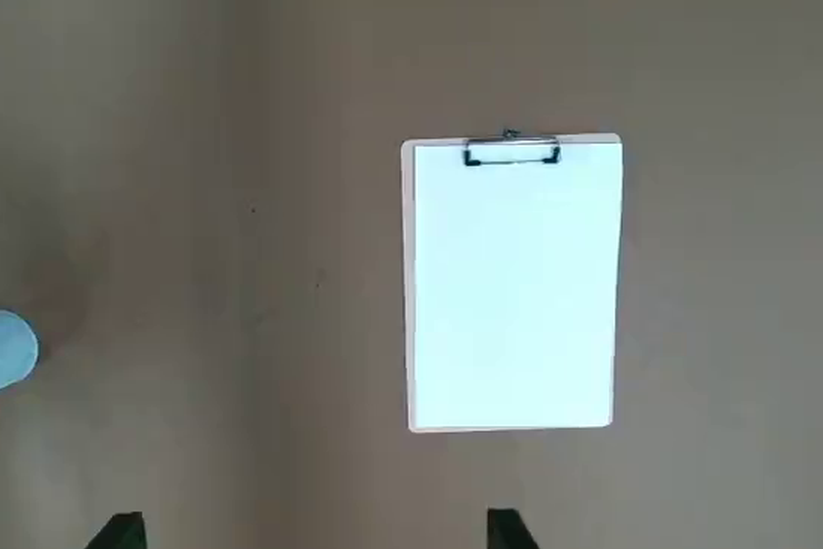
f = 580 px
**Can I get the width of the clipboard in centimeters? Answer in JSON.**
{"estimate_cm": 22.2}

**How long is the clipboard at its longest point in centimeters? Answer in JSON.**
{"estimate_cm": 31.4}

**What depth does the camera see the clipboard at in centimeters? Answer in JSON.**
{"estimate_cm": 59.5}

